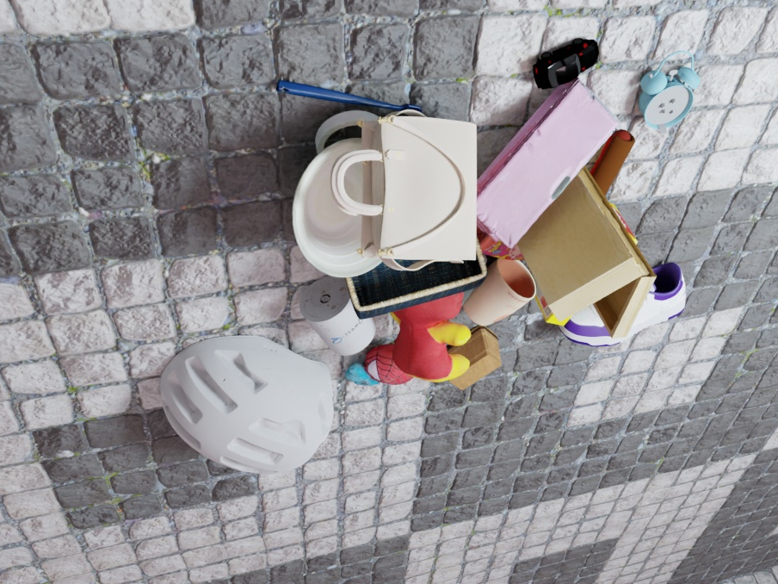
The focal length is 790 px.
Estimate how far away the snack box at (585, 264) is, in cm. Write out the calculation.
Edges: (536, 299), (635, 242)
Real size ≈ 18.5 cm
Size in pixels = √((635 - 536)² + (299 - 242)²) = 114 px
Distance from the camera = focal length × real size / size in pixels = 790 × 18.5 / 114 = 128.2 cm
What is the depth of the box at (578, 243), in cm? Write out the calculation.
Edges: (545, 211), (627, 332)
Real size ≈ 20.5 cm
Size in pixels = √((627 - 545)² + (332 - 211)²) = 146 px
Distance from the camera = focal length × real size / size in pixels = 790 × 20.5 / 146 = 110.9 cm
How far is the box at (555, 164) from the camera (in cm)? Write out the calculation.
Edges: (594, 93), (478, 228)
Real size ≈ 23.7 cm
Size in pixels = √((594 - 478)² + (228 - 93)²) = 178 px
Distance from the camera = focal length × real size / size in pixels = 790 × 23.7 / 178 = 105.2 cm
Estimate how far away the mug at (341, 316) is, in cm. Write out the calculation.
Edges: (312, 282), (361, 351)
Real size ≈ 12.9 cm
Size in pixels = √((361 - 312)² + (351 - 282)²) = 85 px
Distance from the camera = focal length × real size / size in pixels = 790 × 12.9 / 85 = 119.9 cm
